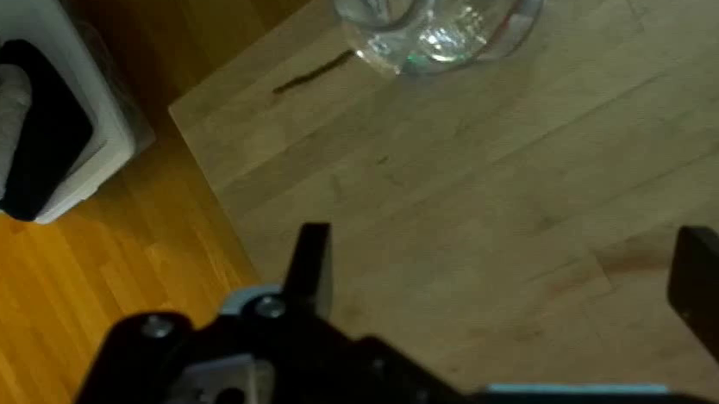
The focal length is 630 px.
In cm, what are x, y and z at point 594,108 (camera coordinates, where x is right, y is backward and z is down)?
(12.3, -32.6, -4.9)

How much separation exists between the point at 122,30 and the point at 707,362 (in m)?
1.51

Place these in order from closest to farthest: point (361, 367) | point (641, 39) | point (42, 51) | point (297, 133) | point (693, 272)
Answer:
point (361, 367) < point (693, 272) < point (641, 39) < point (297, 133) < point (42, 51)

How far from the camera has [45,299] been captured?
1814mm

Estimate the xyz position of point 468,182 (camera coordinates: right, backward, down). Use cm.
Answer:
(6.2, -36.0, -1.1)

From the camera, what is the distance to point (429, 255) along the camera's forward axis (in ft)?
1.24

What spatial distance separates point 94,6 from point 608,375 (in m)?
1.55

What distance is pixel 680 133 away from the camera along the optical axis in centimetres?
31.3

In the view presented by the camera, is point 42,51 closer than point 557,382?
No

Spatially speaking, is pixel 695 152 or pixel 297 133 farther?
pixel 297 133

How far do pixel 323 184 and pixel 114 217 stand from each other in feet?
4.59

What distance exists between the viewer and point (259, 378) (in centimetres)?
11.6

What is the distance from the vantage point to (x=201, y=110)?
0.42 m

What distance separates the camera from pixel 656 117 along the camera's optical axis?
0.32 m

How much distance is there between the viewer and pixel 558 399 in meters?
0.10

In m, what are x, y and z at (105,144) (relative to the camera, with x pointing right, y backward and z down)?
(-0.566, -1.428, -0.130)

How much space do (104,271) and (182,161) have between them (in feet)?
1.35

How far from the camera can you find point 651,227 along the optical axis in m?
0.33

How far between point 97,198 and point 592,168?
1.55 metres

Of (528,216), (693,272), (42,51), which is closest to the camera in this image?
(693,272)

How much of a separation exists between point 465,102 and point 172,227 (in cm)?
134.1

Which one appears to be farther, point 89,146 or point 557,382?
point 89,146

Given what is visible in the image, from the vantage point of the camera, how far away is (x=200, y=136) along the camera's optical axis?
16.65 inches
